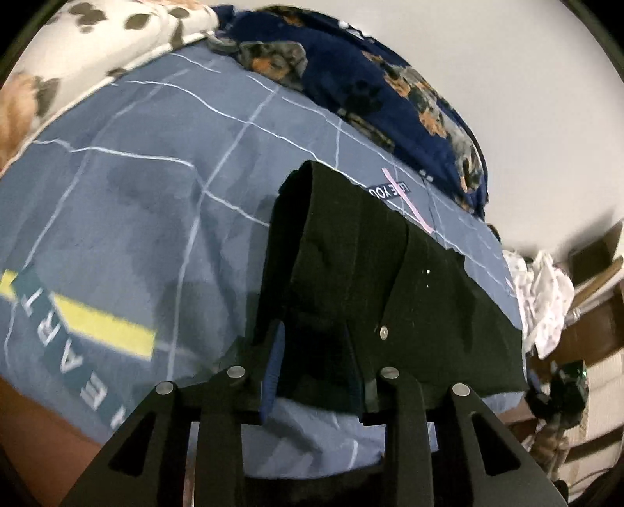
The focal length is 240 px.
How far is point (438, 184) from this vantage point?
19.17 inches

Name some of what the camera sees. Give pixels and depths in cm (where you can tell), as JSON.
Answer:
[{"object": "yellow bar", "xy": [105, 332]}, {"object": "silver rivet", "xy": [384, 332], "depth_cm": 18.3}, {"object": "white wall", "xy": [527, 78]}, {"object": "bed sheet", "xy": [137, 203], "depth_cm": 13.2}]

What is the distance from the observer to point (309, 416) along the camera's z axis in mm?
136

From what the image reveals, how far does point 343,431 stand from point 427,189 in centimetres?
46.5

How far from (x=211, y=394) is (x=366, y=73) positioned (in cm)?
46.5

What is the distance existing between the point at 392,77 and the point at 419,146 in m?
0.149

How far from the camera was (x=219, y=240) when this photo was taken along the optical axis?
6.31 inches

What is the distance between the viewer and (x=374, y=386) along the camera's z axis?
0.228ft

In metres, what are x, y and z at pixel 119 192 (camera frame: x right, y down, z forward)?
(-0.139, -0.051, 0.126)

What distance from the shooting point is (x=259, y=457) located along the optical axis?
107mm

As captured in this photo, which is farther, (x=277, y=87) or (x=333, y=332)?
(x=277, y=87)

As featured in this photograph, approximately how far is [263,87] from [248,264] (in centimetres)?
29.3

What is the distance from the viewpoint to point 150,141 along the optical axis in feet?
0.504

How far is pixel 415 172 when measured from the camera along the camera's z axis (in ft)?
1.483

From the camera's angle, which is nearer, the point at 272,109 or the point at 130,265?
the point at 130,265

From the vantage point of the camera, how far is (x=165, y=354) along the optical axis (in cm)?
11.1

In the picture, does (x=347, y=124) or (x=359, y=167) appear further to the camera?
(x=347, y=124)

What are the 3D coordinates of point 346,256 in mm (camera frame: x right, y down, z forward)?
(21, -5, 149)
